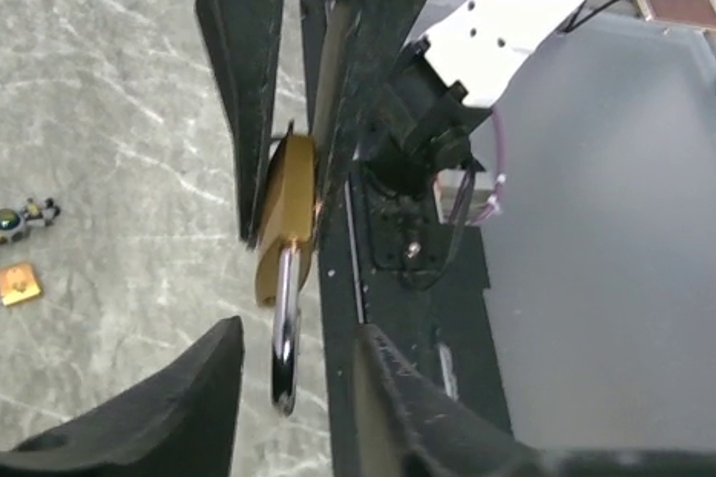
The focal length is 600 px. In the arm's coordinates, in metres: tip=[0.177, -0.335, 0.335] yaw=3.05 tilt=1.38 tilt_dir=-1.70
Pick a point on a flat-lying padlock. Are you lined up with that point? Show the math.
Flat-lying padlock: at (16, 282)
Going straight down, the gripper lands at: (299, 335)
Gap right in the picture ≈ -0.171 m
Gap up in the picture ≈ 0.142 m
Picture right, in the arm's axes = (cos(yaw), sin(yaw)) = (cos(3.05), sin(3.05)) = (-0.996, 0.091)
Picture up, in the arm's axes = (-sin(yaw), cos(yaw)) = (-0.091, -0.996)
Move = gap right × picture right + gap up × picture up = -0.171 × (-0.996, 0.091) + 0.142 × (-0.091, -0.996) = (0.157, -0.157) m
Target = tip + move = (0.177, -0.335) + (0.157, -0.157) = (0.334, -0.492) m
Distance to move = √(0.157² + (-0.157)²) = 0.222 m
Lined up (within 0.02 m)? 0.222 ≥ 0.02, so no
